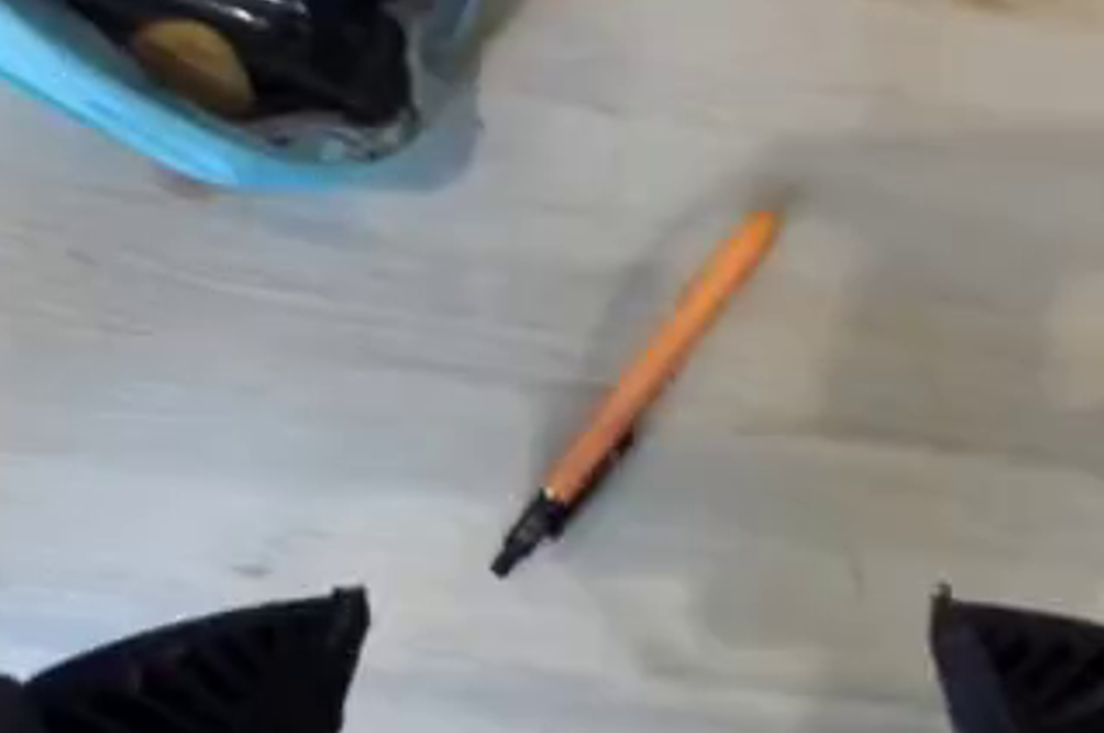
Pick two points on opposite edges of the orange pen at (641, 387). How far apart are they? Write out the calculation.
Real size ≈ 14.3 cm
Edge pixels: (506, 576), (766, 213)
Apparent size = √((766 − 506)² + (576 − 213)²) = 447 px
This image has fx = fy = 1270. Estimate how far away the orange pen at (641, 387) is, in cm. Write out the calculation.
Depth = focal length × real size / apparent size = 1270 × 14.3 / 447 = 40.6 cm
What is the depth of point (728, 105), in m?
0.391
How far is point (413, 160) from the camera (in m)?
0.399
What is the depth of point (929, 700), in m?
0.425
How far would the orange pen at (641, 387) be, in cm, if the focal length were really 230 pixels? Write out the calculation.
Depth = focal length × real size / apparent size = 230 × 14.3 / 447 = 7.4 cm
